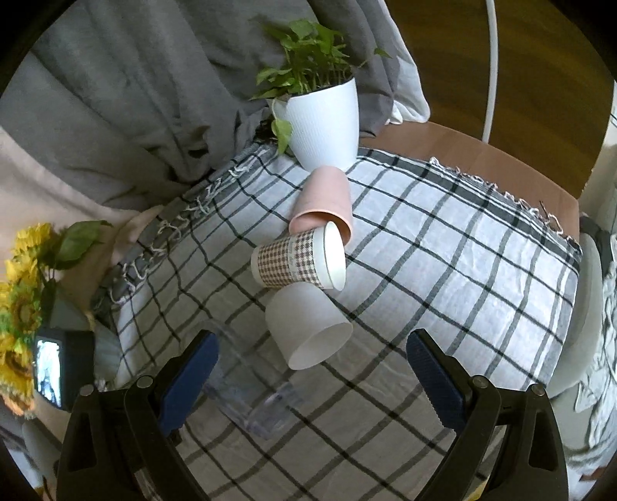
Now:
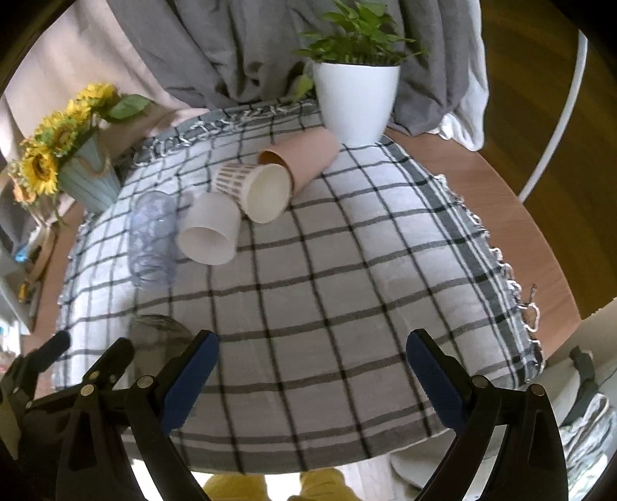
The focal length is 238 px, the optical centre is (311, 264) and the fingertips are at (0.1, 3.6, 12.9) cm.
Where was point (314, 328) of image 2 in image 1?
[460, 340]
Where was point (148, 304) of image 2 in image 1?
[281, 443]
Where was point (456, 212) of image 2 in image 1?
[466, 182]
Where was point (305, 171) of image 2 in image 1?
[347, 214]
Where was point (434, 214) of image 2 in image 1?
[454, 194]
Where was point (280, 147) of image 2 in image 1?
[311, 203]
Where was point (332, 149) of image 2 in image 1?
[345, 181]
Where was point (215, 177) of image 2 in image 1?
[255, 270]
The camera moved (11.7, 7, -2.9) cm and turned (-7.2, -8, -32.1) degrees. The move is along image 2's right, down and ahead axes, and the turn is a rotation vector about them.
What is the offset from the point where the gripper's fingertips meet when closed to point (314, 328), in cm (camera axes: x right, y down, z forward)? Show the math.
Match in image 1: (460, 340)
Lens distortion: too large to triangulate
Estimated depth: about 22.1 cm
Right of the camera: about 0.2 cm
Down from the camera: about 6.1 cm
From the fingertips = (right, down, depth) - fingertips = (0.2, 6.1, 22.1) - (0.1, 3.6, 12.9) = (0.1, 2.5, 9.2) cm
Between the fingers? no
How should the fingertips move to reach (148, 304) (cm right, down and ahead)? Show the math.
Match in image 1: (281, 443)
Lens distortion: too large to triangulate
Estimated depth: about 24.4 cm
Right of the camera: about -20.4 cm
Down from the camera: about 5.0 cm
From the fingertips = (right, down, depth) - fingertips = (-20.4, 5.0, 24.4) - (0.1, 3.6, 12.9) = (-20.5, 1.4, 11.5) cm
Between the fingers? no
